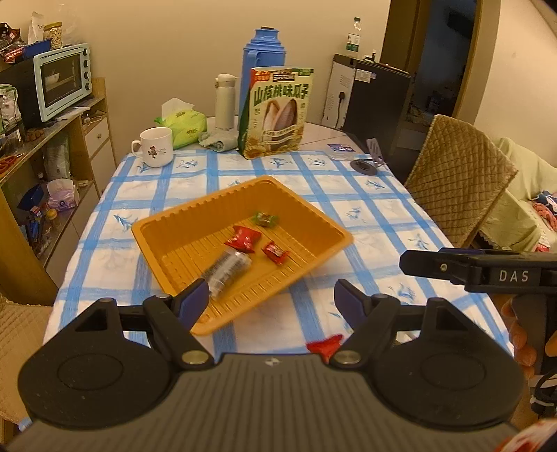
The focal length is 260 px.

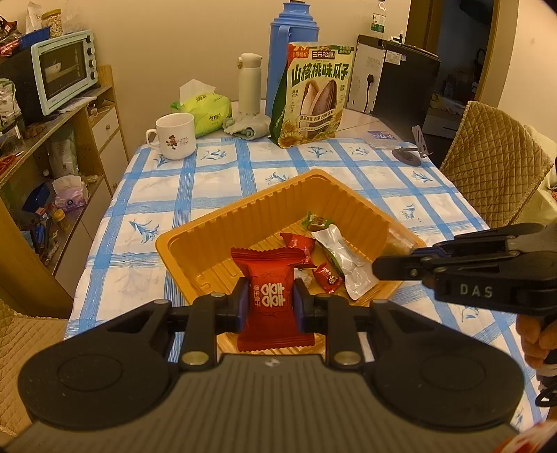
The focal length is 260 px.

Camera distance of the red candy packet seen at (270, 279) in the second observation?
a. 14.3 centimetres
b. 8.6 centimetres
a
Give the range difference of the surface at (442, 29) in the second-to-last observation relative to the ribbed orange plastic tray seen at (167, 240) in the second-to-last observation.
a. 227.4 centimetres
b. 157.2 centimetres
a
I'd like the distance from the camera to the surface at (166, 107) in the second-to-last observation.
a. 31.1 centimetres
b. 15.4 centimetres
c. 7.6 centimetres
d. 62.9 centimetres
d
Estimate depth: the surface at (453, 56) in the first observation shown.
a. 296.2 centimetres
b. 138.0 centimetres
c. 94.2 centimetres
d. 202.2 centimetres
a
